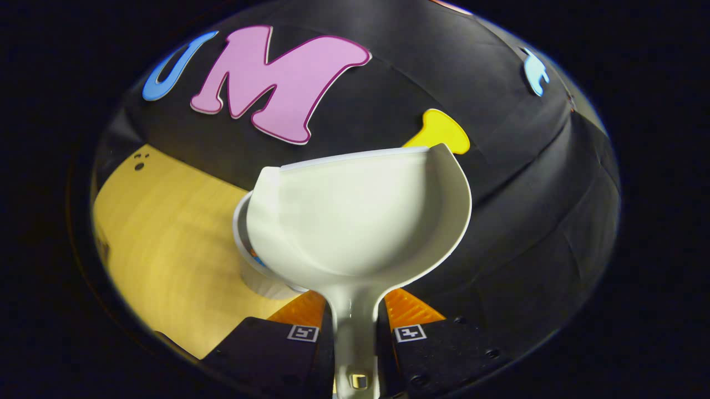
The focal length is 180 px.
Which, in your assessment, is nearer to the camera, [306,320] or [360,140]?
[306,320]

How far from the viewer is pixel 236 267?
366mm

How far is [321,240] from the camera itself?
0.149 metres

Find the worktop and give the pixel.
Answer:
(161,233)

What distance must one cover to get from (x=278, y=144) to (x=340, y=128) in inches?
6.24

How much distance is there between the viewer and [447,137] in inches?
13.44

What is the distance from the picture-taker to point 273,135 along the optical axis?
35.0 cm

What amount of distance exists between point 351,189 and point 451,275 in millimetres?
632

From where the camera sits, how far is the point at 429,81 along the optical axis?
0.243m

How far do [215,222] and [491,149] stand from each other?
2.651 feet

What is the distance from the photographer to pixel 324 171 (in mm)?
171

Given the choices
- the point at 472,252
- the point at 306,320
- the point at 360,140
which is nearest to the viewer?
the point at 306,320

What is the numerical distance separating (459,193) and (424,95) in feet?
0.918

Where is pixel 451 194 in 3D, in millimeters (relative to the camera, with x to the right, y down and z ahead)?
(81, -9, 135)

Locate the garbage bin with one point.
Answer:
(252, 271)

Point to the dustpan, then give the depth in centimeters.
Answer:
[360, 221], 15.1 centimeters

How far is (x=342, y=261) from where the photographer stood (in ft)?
0.457

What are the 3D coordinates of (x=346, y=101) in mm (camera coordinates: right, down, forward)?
(-18, -226, 290)

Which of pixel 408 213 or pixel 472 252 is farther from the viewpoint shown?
pixel 472 252

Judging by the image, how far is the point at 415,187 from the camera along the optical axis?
155 mm
